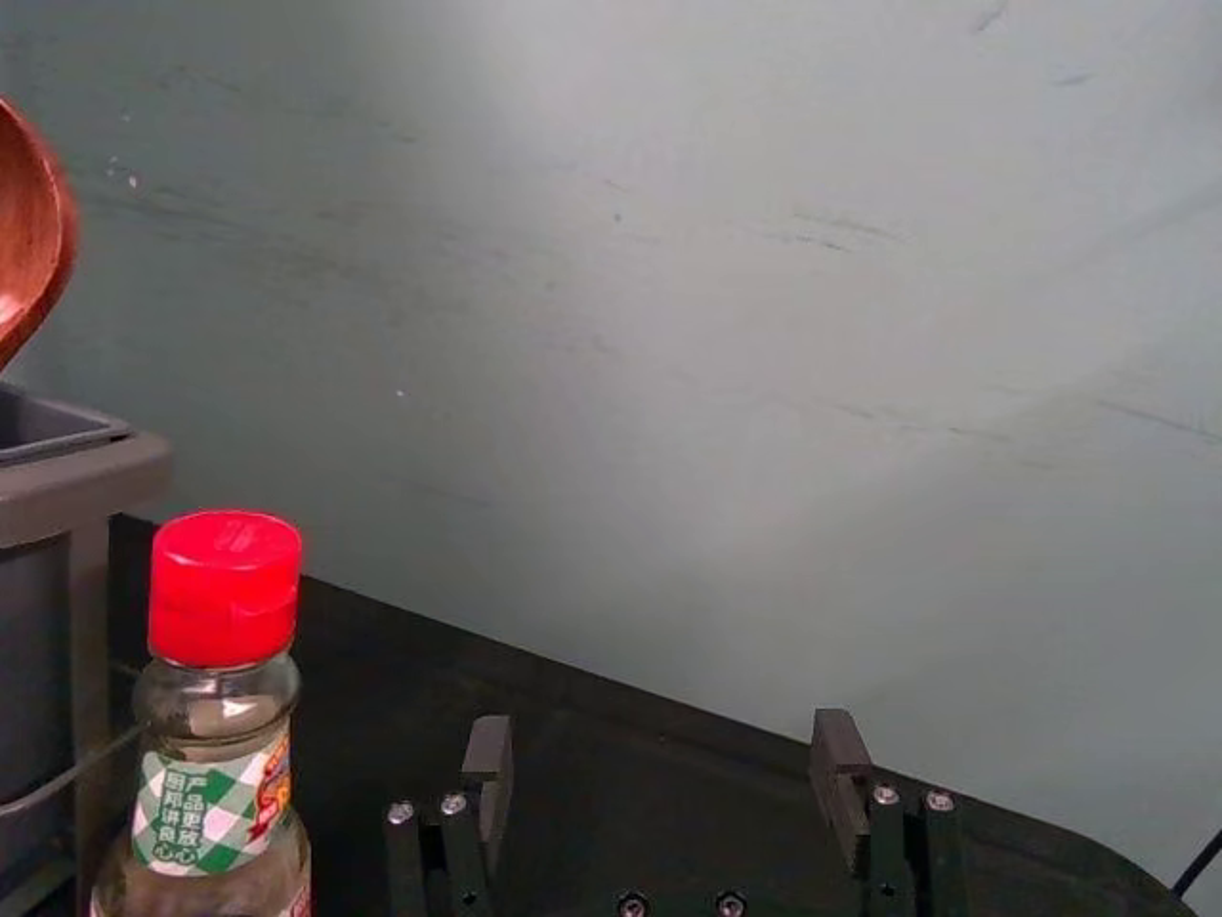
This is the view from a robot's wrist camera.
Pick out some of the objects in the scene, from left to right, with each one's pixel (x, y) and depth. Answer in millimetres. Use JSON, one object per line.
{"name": "gray plastic container", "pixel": [65, 470], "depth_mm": 167}
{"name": "red-capped glass bottle", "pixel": [214, 831], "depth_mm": 165}

